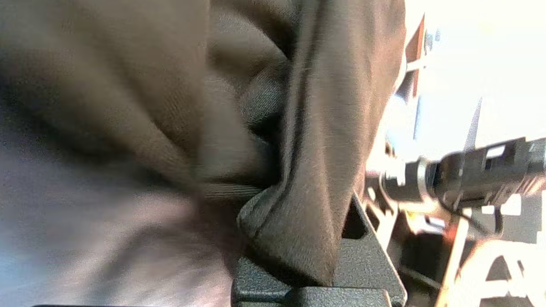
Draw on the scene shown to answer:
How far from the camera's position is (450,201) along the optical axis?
43.1cm

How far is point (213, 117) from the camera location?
4.53 inches

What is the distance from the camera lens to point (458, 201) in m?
0.427

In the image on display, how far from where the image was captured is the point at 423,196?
451mm

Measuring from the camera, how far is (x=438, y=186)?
0.438 m

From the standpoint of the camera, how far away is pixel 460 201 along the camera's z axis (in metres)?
0.426

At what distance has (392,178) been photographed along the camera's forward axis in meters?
0.483

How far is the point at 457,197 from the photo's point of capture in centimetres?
42.4
